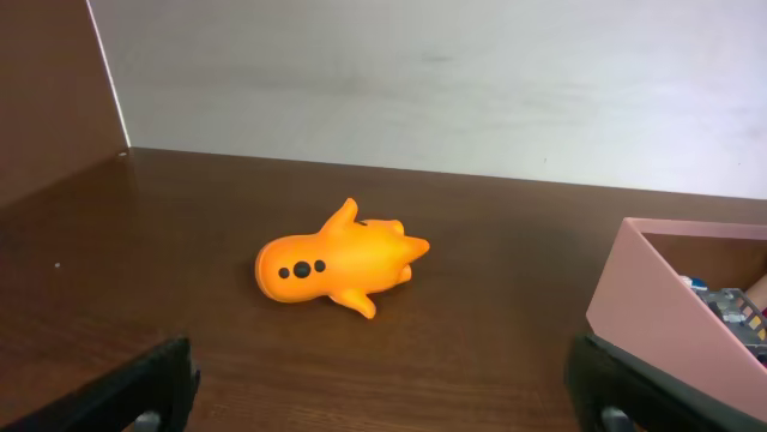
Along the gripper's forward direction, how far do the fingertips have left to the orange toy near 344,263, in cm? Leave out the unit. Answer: 20.7
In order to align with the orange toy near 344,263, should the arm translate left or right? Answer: left
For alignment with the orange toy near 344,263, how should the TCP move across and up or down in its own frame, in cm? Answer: left 3.4; down 10.7
